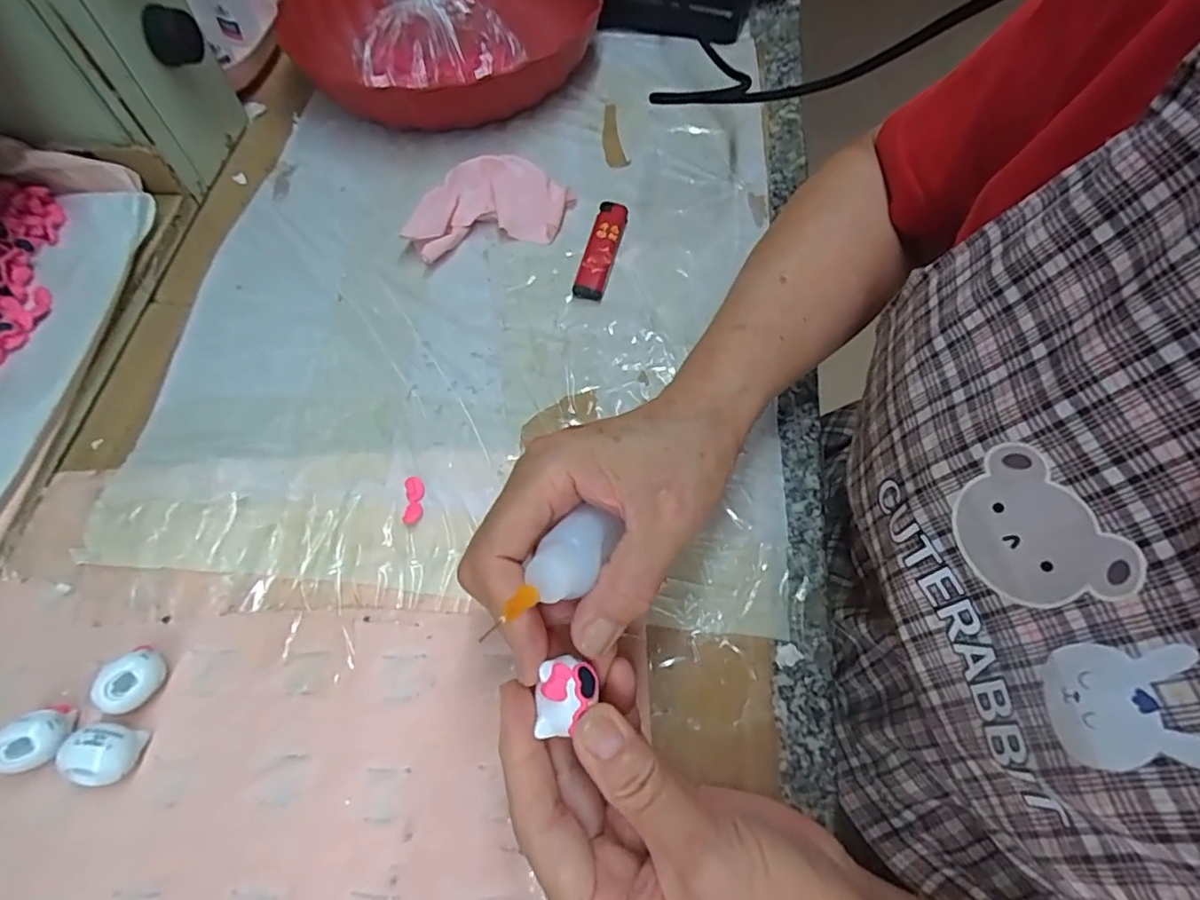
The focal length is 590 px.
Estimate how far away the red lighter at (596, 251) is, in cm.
37.2
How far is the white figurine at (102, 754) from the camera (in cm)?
23.7
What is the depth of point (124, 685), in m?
0.241
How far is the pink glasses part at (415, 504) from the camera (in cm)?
29.4
